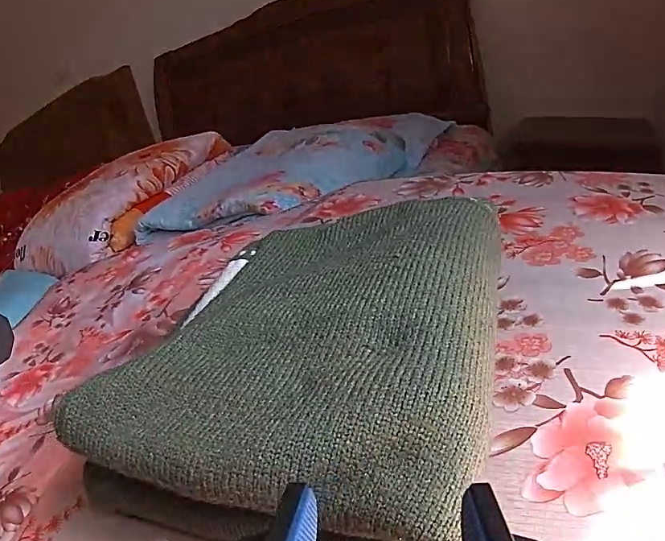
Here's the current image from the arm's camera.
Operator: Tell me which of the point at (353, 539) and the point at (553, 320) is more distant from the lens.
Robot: the point at (553, 320)
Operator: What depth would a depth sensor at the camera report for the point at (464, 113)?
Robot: 1666 millimeters
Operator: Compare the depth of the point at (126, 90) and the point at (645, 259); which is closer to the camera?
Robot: the point at (645, 259)
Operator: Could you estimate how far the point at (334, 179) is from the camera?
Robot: 1092 millimeters
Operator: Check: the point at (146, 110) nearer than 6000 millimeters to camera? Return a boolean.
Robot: true
